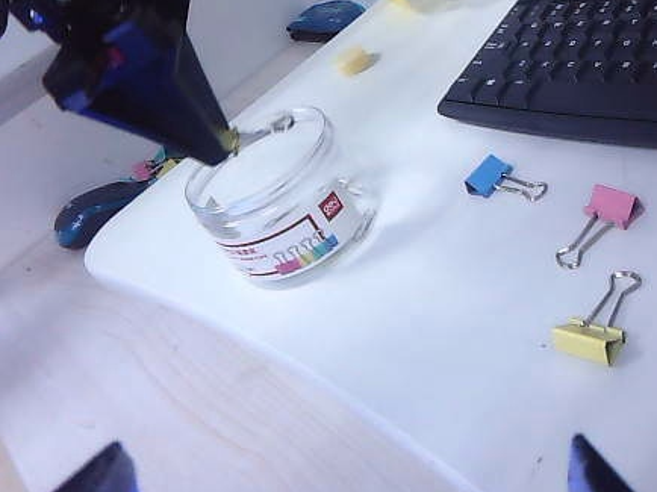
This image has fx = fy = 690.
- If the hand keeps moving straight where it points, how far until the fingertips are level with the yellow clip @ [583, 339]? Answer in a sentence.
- The fingertips would come level with the yellow clip @ [583, 339] after a forward move of 14.6 centimeters.
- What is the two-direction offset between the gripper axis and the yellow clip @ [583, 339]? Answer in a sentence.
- To center the yellow clip @ [583, 339] on the tool axis, the gripper moves 7.3 centimeters to the right and 12.2 centimeters down.
